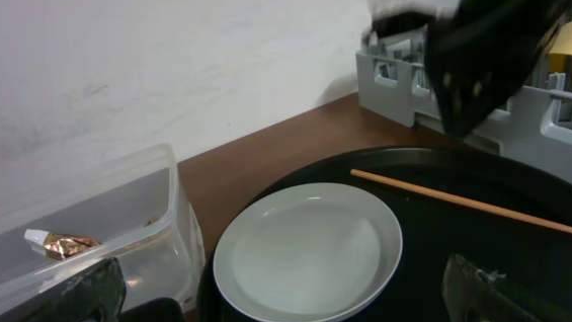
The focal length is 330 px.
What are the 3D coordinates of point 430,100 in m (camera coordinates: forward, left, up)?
(0.468, -0.207, 0.086)

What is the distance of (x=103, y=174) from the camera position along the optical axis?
0.414 m

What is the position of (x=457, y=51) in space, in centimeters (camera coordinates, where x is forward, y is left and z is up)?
(22.3, -11.7, 7.5)

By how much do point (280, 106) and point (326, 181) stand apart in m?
0.274

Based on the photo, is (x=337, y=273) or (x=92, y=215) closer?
(x=337, y=273)

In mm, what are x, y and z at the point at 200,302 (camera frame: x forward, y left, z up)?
(303, 79, -130)

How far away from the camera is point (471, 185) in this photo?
375 mm

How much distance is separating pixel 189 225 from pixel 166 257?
0.075 m

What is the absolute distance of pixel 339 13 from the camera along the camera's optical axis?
652 mm

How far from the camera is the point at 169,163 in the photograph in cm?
37.4

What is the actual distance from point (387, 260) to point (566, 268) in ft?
0.458

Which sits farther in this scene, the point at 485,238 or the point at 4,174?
the point at 4,174

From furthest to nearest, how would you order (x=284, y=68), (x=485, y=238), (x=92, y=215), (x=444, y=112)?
(x=284, y=68) > (x=92, y=215) > (x=485, y=238) > (x=444, y=112)

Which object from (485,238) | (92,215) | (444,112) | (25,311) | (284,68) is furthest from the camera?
(284,68)

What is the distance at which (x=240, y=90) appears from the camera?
630mm

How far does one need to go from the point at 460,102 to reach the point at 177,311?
0.937 ft

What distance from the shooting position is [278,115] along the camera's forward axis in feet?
2.234

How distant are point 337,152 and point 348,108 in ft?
0.556

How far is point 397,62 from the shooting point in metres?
0.514

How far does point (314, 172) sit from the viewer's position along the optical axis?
454 mm

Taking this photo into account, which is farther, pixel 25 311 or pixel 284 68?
pixel 284 68

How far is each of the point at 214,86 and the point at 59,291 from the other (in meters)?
0.569

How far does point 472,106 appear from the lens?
250 millimetres
